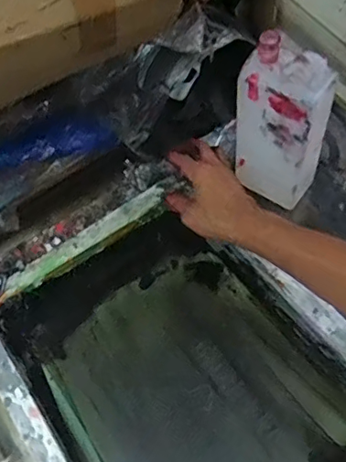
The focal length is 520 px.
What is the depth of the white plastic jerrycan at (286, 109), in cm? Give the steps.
Opposite edges: (293, 40), (255, 194)
True size ≈ 19.0 cm
Size in the image = sqrt((293 - 255)^2 + (194 - 40)^2) = 159 px
Distance from the camera = focal length * true size / size in the image = 520 * 19.0 / 159 = 62.1 cm
